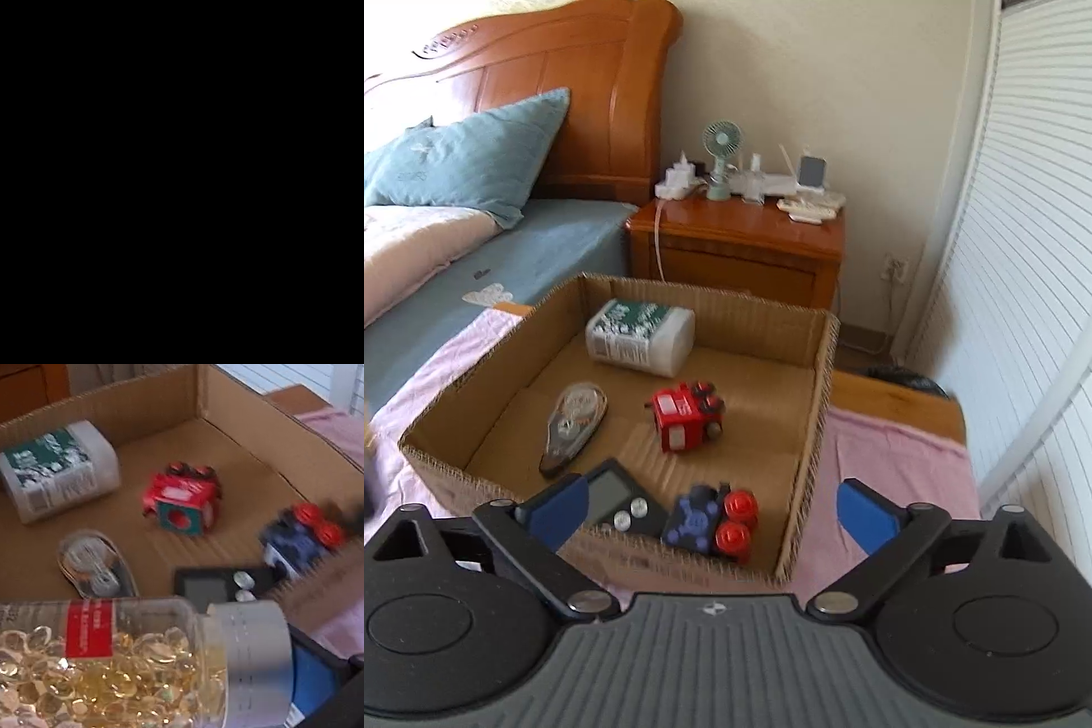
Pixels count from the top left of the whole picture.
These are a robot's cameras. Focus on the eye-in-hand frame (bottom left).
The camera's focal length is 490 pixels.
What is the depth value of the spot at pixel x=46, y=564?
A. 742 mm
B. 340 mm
B
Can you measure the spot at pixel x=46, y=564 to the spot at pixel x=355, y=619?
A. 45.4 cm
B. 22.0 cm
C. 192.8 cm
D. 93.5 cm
B
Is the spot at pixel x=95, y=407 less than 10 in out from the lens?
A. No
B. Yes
A
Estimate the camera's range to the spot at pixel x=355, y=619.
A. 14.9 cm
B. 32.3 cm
B
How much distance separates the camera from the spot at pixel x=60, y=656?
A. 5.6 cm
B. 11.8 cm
B
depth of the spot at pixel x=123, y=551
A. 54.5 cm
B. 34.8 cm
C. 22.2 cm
B
